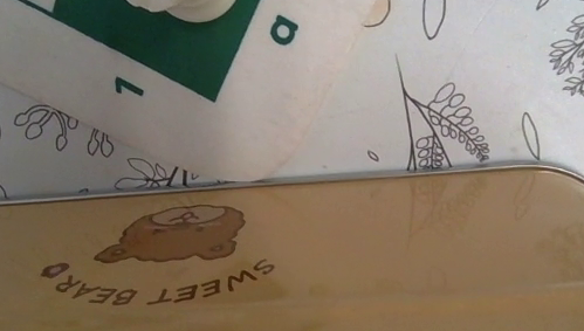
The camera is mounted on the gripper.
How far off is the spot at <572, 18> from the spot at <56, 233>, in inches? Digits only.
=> 4.4
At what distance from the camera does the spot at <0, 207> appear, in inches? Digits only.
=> 4.7
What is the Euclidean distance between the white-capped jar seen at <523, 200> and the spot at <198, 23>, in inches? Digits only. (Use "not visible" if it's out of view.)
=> not visible
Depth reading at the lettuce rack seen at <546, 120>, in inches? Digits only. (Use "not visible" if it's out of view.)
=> not visible
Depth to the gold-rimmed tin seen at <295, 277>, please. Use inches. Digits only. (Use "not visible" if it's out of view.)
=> 3.1
